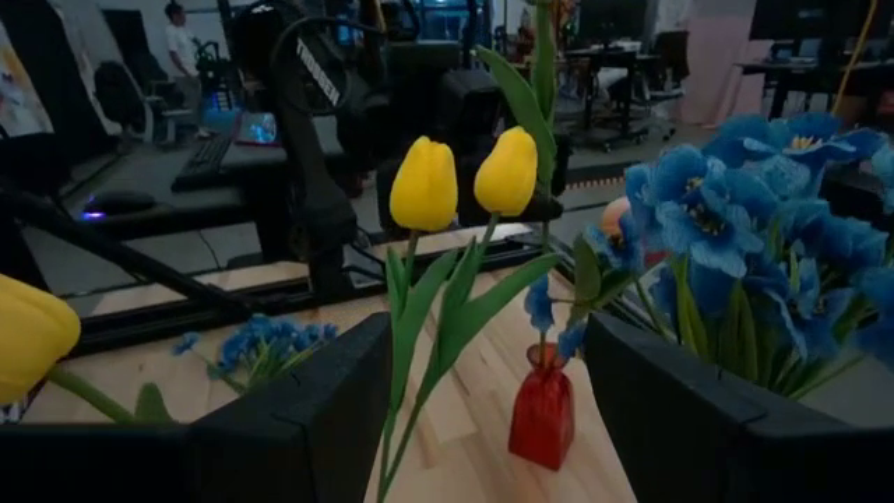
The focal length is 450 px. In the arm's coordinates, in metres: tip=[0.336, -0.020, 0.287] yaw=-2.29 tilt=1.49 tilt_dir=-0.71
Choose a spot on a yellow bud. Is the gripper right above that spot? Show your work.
Yellow bud: pixel (423, 189)
Going straight down, the gripper lands: below the image
Gap right in the image ≈ -0.024 m
Gap up in the image ≈ 0.117 m
Image right, in the arm's axes = (cos(yaw), sin(yaw)) = (cos(-2.29), sin(-2.29)) = (-0.659, -0.752)
Image up, in the arm's axes = (-sin(yaw), cos(yaw)) = (0.752, -0.659)
Move = gap right · image right + gap up · image up = -0.024 · (-0.659, -0.752) + 0.117 · (0.752, -0.659) = (0.104, -0.059) m
New position = tip + move = (0.336, -0.020) + (0.104, -0.059) = (0.440, -0.079) m
Distance to move = √(0.104² + (-0.059)²) = 0.120 m
Lined up (within 0.02 m)? 0.120 ≥ 0.02, so no
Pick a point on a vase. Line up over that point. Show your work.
Vase: pixel (541, 433)
Going straight down, the gripper lands: below the image
Gap right in the image ≈ 0.052 m
Gap up in the image ≈ 0.206 m
Image right, in the arm's axes = (cos(yaw), sin(yaw)) = (cos(-2.29), sin(-2.29)) = (-0.659, -0.752)
Image up, in the arm's axes = (-sin(yaw), cos(yaw)) = (0.752, -0.659)
Move = gap right · image right + gap up · image up = 0.052 · (-0.659, -0.752) + 0.206 · (0.752, -0.659) = (0.121, -0.175) m
New position = tip + move = (0.336, -0.020) + (0.121, -0.175) = (0.457, -0.195) m
Distance to move = √(0.121² + (-0.175)²) = 0.213 m
Lined up already (within 0.02 m)? 0.213 ≥ 0.02, so no
